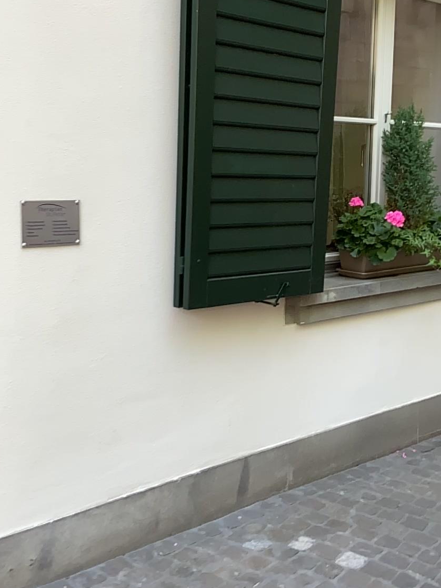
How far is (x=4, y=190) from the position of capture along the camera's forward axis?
8.56ft

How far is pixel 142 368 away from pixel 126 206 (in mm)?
593

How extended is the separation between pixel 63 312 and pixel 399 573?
4.85 ft

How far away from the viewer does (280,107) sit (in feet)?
10.6

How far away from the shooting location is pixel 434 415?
4.40m

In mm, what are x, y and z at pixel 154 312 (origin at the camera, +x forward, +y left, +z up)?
(3089, 240, -68)

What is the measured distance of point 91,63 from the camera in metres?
2.75

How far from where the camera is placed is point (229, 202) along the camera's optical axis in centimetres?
312

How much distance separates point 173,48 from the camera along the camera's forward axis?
2.94 metres

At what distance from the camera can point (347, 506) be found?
350 cm

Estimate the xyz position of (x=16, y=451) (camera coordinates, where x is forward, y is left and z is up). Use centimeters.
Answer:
(275, 65, -50)

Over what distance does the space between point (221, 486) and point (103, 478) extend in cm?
60

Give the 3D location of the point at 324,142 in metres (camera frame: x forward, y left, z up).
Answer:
(3.42, -0.42, 0.62)

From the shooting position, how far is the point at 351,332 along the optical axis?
3.89m

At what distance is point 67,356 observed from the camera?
2.84 metres
